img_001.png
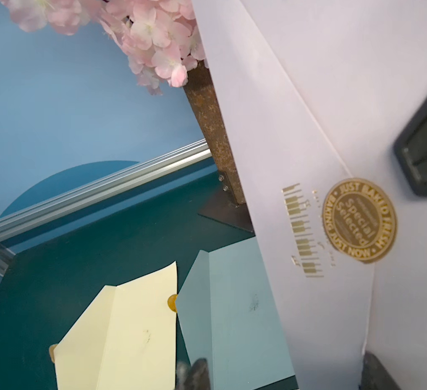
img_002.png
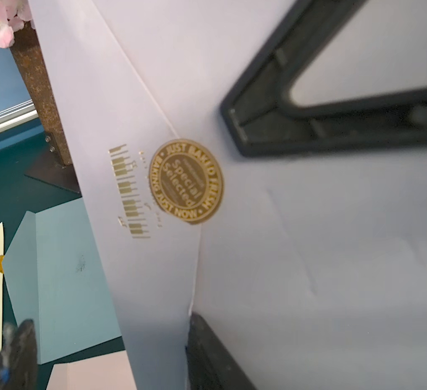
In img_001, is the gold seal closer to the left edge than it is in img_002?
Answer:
no
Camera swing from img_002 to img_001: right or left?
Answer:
left
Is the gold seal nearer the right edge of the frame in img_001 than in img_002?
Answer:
yes
